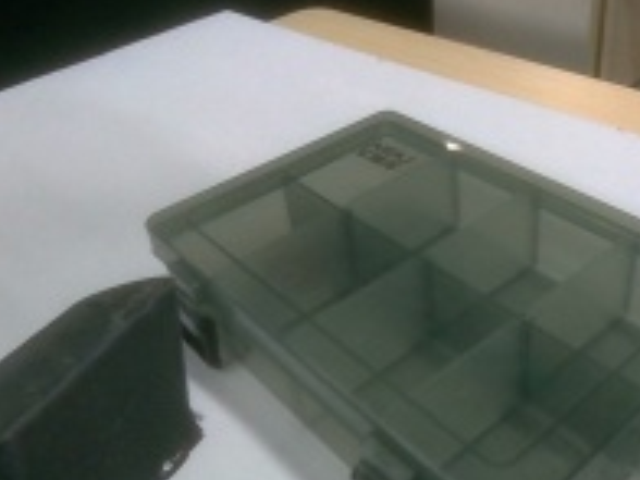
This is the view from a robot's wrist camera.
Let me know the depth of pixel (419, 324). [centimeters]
26.8 cm
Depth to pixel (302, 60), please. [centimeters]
53.9 cm
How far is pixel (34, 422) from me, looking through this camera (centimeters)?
6.5 cm
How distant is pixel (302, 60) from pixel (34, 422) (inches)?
19.6 in
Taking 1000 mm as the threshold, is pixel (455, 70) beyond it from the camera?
no
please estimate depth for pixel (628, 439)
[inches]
7.3 in
